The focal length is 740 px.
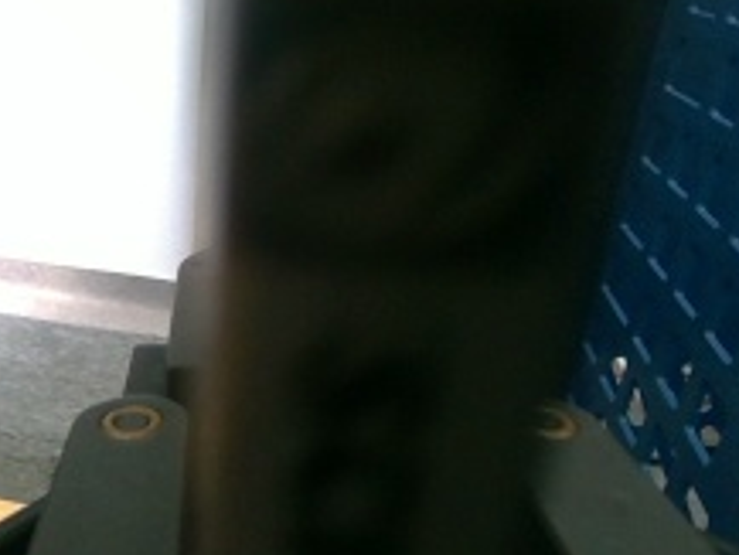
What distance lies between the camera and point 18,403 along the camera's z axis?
4.337 feet

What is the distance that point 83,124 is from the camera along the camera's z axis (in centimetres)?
154.4

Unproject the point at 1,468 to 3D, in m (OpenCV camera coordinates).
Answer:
(-0.618, 0.325, 1.167)

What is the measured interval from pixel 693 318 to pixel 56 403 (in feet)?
4.522

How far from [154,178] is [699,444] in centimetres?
156.1

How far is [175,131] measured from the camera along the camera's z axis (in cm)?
155.0

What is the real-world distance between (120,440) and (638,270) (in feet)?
0.507

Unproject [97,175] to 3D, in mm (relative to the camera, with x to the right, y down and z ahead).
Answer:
(-613, -231, 1591)

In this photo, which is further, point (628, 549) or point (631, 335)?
point (631, 335)

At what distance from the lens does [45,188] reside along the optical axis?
1.608 metres

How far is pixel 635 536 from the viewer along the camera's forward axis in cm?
6.7

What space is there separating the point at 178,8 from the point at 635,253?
1.432m

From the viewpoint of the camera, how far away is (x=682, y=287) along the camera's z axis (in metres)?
0.173

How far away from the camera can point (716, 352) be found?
0.154 metres

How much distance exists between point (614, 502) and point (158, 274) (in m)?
1.701

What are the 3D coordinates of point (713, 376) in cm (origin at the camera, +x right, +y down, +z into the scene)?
(6.4, 1.9, 15.5)

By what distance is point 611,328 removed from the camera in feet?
0.687

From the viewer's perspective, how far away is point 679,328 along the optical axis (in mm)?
171
